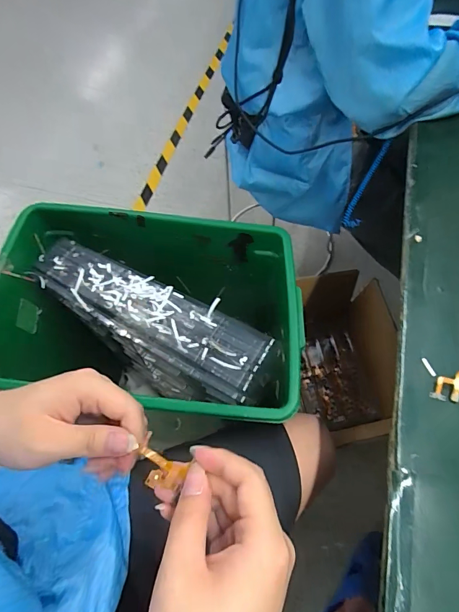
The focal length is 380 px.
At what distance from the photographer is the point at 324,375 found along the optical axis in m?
0.942

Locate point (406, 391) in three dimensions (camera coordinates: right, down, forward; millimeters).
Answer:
(165, 79, 333)

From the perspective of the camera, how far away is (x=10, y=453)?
0.267 meters

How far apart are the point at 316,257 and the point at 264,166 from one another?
0.561m

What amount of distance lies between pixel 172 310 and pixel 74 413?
317 mm

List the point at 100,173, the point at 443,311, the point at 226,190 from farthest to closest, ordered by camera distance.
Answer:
the point at 100,173 > the point at 226,190 > the point at 443,311

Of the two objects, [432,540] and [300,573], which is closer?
[432,540]

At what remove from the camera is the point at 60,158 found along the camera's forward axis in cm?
174.5

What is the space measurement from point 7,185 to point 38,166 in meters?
0.140

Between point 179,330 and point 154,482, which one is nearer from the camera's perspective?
point 154,482

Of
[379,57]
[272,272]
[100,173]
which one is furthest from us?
[100,173]

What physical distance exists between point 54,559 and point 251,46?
2.446 feet

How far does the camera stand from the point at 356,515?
905 millimetres

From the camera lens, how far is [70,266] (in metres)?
0.658

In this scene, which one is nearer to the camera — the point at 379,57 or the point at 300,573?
the point at 379,57

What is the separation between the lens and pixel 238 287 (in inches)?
29.10

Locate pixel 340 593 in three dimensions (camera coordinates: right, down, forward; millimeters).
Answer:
(248, 629, 823)

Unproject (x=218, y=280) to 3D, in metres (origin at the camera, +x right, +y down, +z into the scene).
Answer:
(-0.015, -0.051, 0.738)

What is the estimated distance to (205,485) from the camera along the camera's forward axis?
0.762 ft

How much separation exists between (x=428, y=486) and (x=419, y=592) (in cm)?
7.3

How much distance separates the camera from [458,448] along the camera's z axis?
305 mm

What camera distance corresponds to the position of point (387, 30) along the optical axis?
0.444m

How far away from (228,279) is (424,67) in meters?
0.452
